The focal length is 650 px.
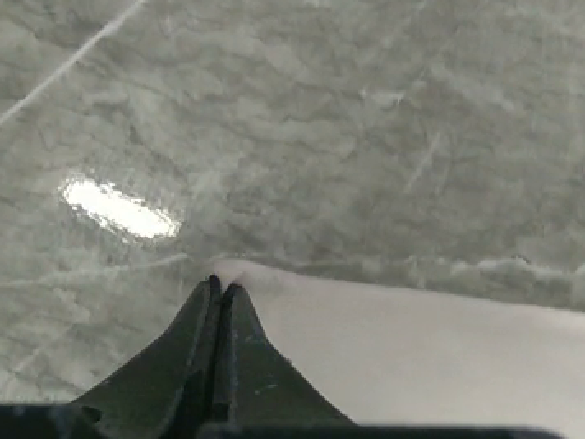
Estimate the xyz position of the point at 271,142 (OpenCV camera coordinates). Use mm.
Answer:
(-8, -30, 250)

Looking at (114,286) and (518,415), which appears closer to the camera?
(114,286)

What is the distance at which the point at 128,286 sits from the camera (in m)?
0.239

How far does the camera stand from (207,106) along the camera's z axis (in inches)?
9.72

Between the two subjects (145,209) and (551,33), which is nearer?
(145,209)

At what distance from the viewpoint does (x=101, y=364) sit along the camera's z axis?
0.236m

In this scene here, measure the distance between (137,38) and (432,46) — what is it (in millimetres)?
117

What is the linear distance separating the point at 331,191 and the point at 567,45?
11.7 centimetres

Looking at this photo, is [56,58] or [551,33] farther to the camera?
[551,33]

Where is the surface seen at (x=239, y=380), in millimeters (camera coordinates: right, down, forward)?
(-8, 22, 89)

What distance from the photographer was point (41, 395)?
232 millimetres

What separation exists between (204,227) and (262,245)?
0.076ft

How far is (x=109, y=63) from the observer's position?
9.51 inches

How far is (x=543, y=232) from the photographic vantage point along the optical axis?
26.6 centimetres

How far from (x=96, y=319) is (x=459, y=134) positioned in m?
0.159

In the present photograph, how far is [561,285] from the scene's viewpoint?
266 mm

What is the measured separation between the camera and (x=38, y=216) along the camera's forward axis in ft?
0.770

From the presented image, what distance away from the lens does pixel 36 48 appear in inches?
9.35

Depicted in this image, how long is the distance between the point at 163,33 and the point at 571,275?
18.9 centimetres

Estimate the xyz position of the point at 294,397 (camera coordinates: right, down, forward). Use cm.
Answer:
(0.0, 2.3, 8.4)

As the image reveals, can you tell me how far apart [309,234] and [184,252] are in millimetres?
49
